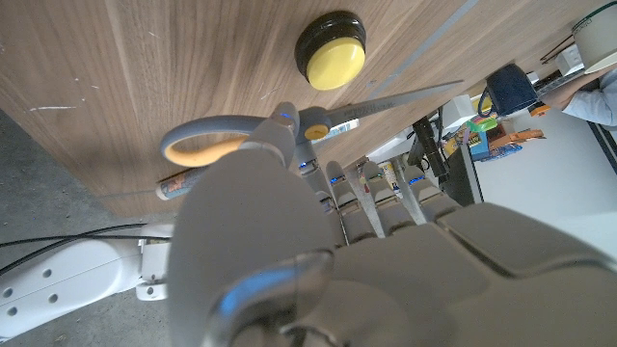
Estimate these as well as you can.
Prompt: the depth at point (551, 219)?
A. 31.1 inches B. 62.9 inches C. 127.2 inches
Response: B

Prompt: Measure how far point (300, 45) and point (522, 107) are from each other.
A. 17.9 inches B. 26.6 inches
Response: B

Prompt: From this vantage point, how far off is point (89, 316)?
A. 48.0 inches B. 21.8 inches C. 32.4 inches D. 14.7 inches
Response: B

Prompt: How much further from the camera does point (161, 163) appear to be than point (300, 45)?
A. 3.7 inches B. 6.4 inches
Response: B

